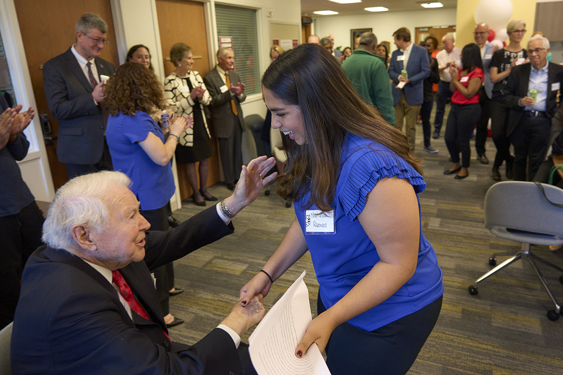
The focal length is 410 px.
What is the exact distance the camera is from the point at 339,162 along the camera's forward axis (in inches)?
42.8

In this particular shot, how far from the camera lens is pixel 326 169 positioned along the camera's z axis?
1.08 meters

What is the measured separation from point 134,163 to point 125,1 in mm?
2121

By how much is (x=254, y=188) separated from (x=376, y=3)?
39.8 feet

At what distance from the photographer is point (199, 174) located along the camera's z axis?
4.84 metres

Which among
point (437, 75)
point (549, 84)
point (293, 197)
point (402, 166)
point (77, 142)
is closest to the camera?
point (402, 166)

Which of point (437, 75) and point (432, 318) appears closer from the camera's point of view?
point (432, 318)

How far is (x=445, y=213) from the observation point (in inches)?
166

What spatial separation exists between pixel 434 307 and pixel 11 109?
7.46 ft

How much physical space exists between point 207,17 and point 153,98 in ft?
9.22

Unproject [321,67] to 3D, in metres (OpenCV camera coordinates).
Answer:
(0.10, -0.30, 1.04)

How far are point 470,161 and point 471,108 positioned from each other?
4.02ft

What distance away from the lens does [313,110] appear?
1.05m

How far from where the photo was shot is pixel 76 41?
129 inches

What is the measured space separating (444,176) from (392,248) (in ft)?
15.6

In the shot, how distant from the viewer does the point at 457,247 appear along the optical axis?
3473mm

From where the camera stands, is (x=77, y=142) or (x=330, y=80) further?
(x=77, y=142)

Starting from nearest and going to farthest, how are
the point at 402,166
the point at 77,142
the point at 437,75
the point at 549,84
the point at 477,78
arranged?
the point at 402,166 → the point at 77,142 → the point at 549,84 → the point at 477,78 → the point at 437,75

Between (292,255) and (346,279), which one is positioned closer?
(346,279)

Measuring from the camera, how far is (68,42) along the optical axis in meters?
3.38

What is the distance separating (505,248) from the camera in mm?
3408

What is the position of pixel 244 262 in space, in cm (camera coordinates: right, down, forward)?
(-31, 62, 338)

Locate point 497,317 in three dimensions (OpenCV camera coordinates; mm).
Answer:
(1338, 806, 2535)
